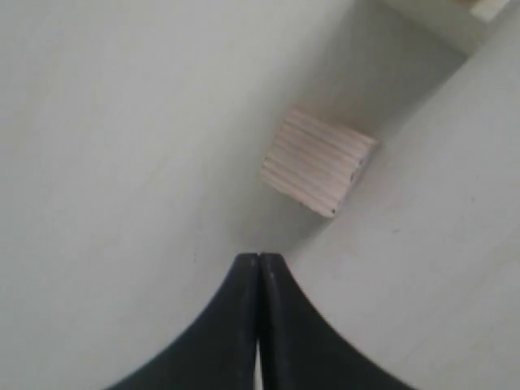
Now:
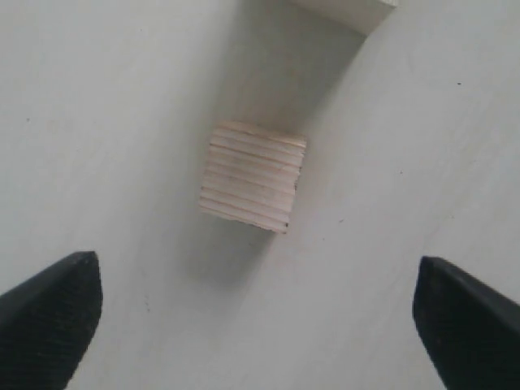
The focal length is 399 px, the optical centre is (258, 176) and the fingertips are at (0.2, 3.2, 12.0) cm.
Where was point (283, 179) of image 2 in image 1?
[342, 168]
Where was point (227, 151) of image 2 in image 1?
[297, 131]
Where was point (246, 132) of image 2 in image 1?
[320, 118]
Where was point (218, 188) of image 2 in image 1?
[280, 161]
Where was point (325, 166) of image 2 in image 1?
[393, 174]
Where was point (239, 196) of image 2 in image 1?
[297, 173]
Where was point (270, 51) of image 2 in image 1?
[368, 55]
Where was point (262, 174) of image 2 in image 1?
[323, 158]
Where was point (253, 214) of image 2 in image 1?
[304, 193]
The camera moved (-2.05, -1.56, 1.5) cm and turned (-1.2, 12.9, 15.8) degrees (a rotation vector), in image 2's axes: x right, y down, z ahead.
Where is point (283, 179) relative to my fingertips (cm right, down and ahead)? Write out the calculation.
Match in image 1: (342, 168)
Lens distortion: small
With the camera's turn undone = (342, 168) rotated by (1.2, -12.9, -15.8) degrees = (246, 150)
Disparity in x = 246 − 283 = -37 px
Pixels from centre = 246 − 258 = -12 px
Depth = (focal length × move right − pixels from centre × move ahead) ÷ disparity = (399 × (-2.05) − (-12) × 1.5) ÷ (-37) = (-817.95 − (-18)) ÷ (-37) = -799.95 ÷ (-37) = 21.6 cm
Right of the camera = (x − centre x) × depth ÷ focal length = (283 − 258) × 21.6 ÷ 399 = 1.4 cm
Down from the camera = (y − centre y) × depth ÷ focal length = (179 − 176) × 21.6 ÷ 399 = 0.2 cm
Offset = (right, down, depth) − fingertips = (1.4, 0.2, 21.6) − (0.2, 3.2, 12.0) = (1.2, -3.0, 9.6) cm
If I closed now, would that point be between the fingertips? no
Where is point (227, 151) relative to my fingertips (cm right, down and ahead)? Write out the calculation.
Match in image 1: (297, 131)
Lens distortion: small
With the camera's turn undone = (297, 131) rotated by (1.2, -12.9, -15.8) degrees = (193, 126)
Disparity in x = 193 − 227 = -34 px
Pixels from centre = 193 − 258 = -65 px
Depth = (focal length × move right − pixels from centre × move ahead) ÷ disparity = (399 × (-2.05) − (-65) × 1.5) ÷ (-34) = (-817.95 − (-97.5)) ÷ (-34) = -720.45 ÷ (-34) = 21.2 cm
Right of the camera = (x − centre x) × depth ÷ focal length = (227 − 258) × 21.2 ÷ 399 = -1.6 cm
Down from the camera = (y − centre y) × depth ÷ focal length = (151 − 176) × 21.2 ÷ 399 = -1.3 cm
Offset = (right, down, depth) − fingertips = (-1.6, -1.3, 21.2) − (0.2, 3.2, 12.0) = (-1.8, -4.5, 9.2) cm
If I closed now, would that point be between the fingertips? no
